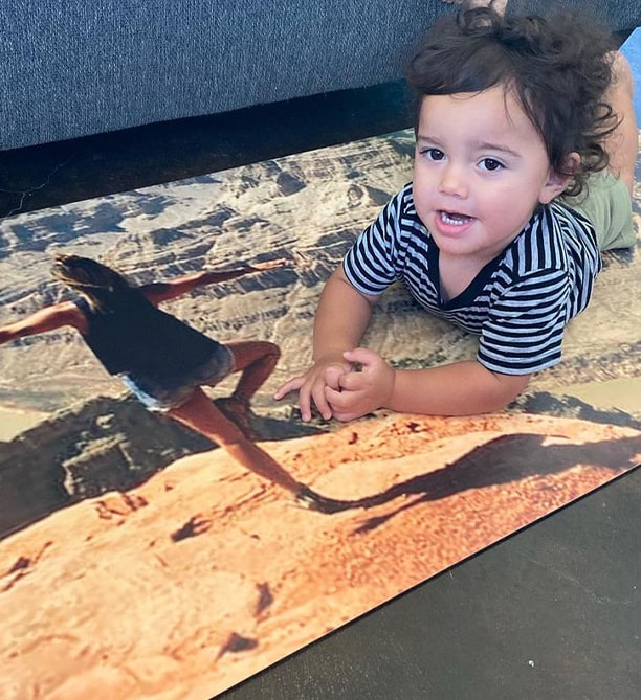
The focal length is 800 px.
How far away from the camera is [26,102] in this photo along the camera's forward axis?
1205 mm

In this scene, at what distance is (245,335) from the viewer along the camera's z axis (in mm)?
1009

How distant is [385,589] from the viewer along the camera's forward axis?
0.77 m

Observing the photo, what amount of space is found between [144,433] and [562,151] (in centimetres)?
53

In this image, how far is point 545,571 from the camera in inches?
32.9

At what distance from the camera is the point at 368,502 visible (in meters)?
0.84

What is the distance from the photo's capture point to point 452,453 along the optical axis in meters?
0.90

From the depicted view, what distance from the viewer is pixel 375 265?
0.99 m

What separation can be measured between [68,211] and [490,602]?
0.79 metres

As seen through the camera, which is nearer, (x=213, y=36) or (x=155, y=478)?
(x=155, y=478)

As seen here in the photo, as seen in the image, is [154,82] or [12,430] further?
[154,82]

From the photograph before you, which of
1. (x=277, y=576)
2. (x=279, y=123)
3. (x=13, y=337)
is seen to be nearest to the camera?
(x=277, y=576)

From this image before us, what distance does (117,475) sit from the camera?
83 cm

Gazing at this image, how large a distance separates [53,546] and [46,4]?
0.77m

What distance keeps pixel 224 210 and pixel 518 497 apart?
2.04ft

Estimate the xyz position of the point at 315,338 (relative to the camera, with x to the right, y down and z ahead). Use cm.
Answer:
(-1, -1, 99)

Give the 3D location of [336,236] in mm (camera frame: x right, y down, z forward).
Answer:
(24, -168, 1187)

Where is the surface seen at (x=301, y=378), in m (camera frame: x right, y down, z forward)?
(-0.02, 0.03, 0.94)

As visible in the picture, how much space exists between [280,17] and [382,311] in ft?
1.90

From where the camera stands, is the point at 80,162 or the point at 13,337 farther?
the point at 80,162

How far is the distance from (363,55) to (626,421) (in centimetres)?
86

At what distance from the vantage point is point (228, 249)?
3.75 ft

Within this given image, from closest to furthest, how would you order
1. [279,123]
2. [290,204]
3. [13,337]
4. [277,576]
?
1. [277,576]
2. [13,337]
3. [290,204]
4. [279,123]
